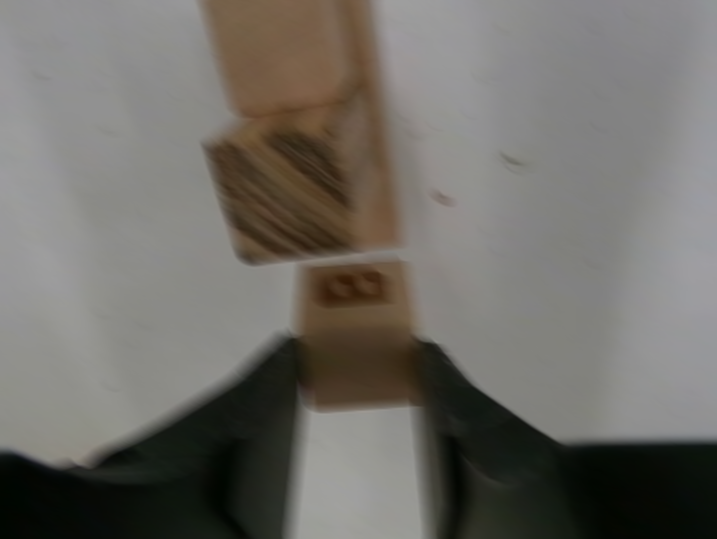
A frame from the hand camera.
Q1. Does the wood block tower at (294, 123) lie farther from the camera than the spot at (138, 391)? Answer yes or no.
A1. No

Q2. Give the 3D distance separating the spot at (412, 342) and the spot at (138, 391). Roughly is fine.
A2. 17 centimetres

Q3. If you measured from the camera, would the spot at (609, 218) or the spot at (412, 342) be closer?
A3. The spot at (412, 342)

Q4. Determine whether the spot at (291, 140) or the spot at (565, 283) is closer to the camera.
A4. The spot at (291, 140)

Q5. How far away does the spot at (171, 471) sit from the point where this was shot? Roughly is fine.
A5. 6 centimetres

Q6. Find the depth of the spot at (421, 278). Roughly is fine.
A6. 22 centimetres

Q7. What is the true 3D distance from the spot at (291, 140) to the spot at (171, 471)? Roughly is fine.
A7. 8 centimetres

